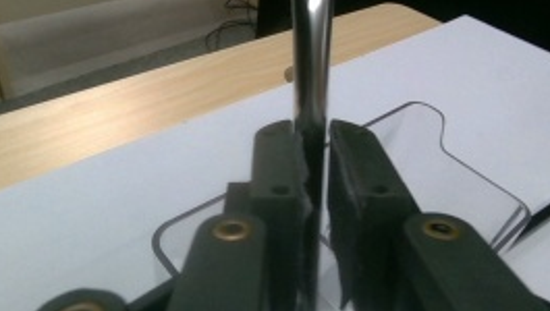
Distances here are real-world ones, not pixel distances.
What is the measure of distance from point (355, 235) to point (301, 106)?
0.116 feet

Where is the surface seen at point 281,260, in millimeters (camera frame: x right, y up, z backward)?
(1, -18, -81)

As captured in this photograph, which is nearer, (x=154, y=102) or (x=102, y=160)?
(x=102, y=160)

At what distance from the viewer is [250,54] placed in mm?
444

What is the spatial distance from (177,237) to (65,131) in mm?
243

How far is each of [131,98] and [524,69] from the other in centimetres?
37.9

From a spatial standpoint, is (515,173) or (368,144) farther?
(515,173)

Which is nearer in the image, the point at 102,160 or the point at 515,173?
the point at 102,160

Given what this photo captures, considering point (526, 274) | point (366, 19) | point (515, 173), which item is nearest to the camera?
point (526, 274)

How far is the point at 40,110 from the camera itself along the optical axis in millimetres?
338

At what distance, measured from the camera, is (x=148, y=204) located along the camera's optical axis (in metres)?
0.257

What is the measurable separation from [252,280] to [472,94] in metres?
0.389

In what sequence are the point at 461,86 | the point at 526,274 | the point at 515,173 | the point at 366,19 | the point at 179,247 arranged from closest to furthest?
the point at 179,247 → the point at 526,274 → the point at 515,173 → the point at 461,86 → the point at 366,19

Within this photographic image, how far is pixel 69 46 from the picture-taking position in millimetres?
1524

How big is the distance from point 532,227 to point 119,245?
24.4 centimetres

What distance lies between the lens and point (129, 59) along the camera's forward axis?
155.5 centimetres

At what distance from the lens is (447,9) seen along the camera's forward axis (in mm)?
1017

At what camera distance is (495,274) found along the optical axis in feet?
0.205

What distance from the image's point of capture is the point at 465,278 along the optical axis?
6.1cm

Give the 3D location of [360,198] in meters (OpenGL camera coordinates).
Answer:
(0.015, -0.007, -0.079)

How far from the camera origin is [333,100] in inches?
14.33

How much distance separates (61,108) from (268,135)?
293 mm

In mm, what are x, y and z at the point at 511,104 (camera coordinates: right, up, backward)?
(207, 45, -394)
